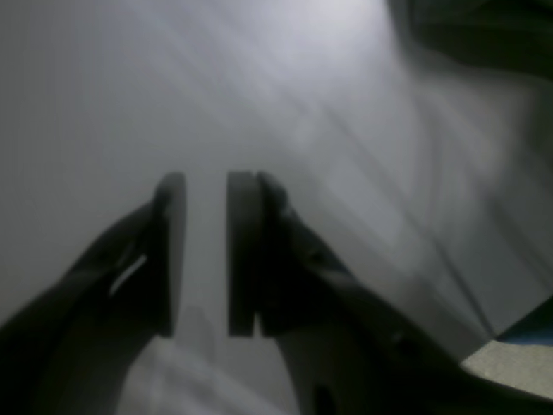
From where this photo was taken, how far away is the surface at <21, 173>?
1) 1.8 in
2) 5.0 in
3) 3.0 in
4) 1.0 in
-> 2
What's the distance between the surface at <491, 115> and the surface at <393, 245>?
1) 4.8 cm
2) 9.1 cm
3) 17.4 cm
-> 2
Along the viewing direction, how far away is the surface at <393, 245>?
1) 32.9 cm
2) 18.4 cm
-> 2
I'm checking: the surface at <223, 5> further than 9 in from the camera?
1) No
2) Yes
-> 1
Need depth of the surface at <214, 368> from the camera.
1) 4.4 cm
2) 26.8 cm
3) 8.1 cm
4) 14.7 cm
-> 4
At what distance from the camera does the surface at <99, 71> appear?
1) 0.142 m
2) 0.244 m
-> 1
